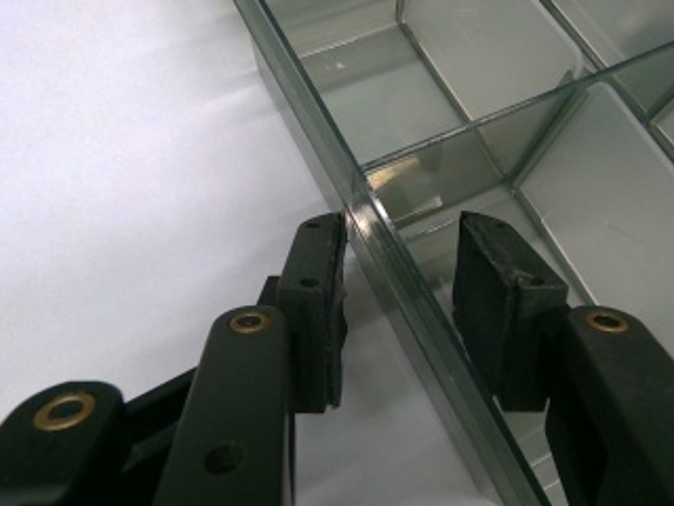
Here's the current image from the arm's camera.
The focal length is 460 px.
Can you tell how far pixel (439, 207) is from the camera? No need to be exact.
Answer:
around 0.11 metres
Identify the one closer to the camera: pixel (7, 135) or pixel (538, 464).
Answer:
pixel (538, 464)
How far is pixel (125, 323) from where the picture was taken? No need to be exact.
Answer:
around 0.11 metres
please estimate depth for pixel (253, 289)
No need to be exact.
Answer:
around 0.11 metres
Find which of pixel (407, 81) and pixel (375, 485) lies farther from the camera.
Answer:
pixel (407, 81)
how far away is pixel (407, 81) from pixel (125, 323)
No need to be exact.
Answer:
around 0.10 metres
